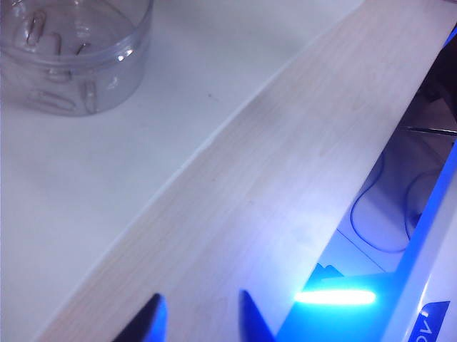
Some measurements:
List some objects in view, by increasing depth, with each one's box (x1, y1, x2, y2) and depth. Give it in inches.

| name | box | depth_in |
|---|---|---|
| metal paper clip | [29, 90, 76, 114] | 8.5 |
| metal paper clip | [46, 33, 71, 83] | 8.7 |
| metal paper clip | [26, 10, 46, 46] | 8.8 |
| metal paper clip | [83, 81, 98, 114] | 8.9 |
| clear plastic container | [0, 0, 153, 116] | 8.9 |

